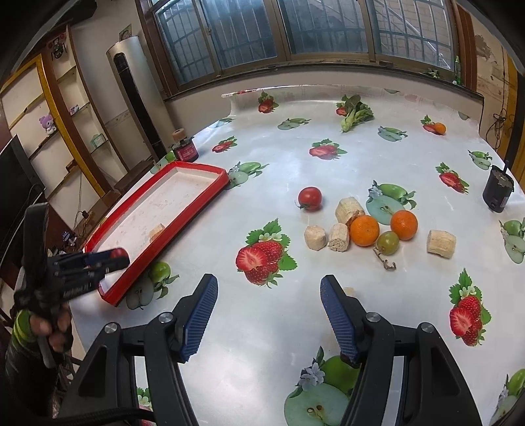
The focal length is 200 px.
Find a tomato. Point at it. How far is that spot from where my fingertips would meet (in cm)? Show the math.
Where the fingertips would meet: at (269, 281), depth ~ 12.9 cm
Tomato: at (310, 197), depth ~ 25.6 cm
Forward = object depth - fingertip depth = 25.6 - 12.9 = 12.7 cm
Right of the fingertips ~ 5.5 cm
Down from the fingertips ~ -7.3 cm
Straight-line distance = sqrt(forward**2 + right**2 + down**2) = sqrt(12.7**2 + 5.5**2 + (-7.3)**2) = 15.6 cm
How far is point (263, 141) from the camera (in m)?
0.46
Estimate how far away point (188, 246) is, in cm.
27.8
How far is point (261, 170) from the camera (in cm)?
36.8
